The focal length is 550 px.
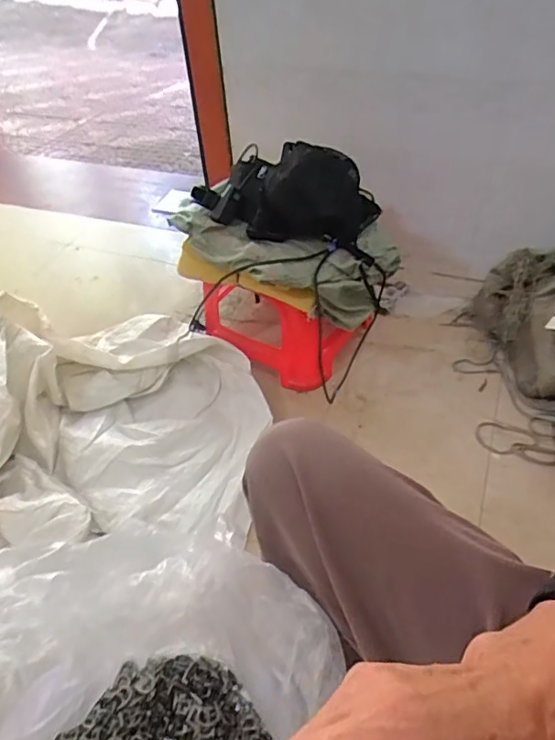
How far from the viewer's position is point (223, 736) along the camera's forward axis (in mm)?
486

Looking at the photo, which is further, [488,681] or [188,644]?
[188,644]

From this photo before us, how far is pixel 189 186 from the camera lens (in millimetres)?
1833

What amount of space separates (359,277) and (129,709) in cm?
71.5

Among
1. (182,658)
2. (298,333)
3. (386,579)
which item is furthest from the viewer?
(298,333)

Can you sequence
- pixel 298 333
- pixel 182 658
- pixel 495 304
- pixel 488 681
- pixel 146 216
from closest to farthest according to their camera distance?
pixel 488 681 → pixel 182 658 → pixel 298 333 → pixel 495 304 → pixel 146 216

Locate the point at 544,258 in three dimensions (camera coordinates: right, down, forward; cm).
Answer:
(58.2, -24.3, 119.1)

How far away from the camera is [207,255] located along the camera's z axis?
3.214ft

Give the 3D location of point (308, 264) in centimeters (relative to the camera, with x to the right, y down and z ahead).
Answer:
(5.2, -17.8, 92.1)

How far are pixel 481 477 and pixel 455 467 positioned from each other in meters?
0.047

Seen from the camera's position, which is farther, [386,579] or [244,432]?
[244,432]

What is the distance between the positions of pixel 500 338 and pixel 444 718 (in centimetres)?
110.7

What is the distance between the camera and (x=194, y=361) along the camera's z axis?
114.5 cm

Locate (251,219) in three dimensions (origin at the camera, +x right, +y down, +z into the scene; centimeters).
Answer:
(-4.8, -27.9, 101.3)

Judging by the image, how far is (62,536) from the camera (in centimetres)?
83.1

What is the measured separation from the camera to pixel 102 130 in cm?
209.1

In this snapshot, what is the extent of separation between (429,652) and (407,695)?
205 millimetres

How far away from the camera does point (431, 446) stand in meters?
1.036

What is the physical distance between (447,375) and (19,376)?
86.6 centimetres

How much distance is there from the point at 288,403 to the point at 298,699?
27.39 inches

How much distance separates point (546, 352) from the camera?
1061 millimetres

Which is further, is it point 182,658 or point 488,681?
point 182,658

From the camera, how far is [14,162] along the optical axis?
2079mm
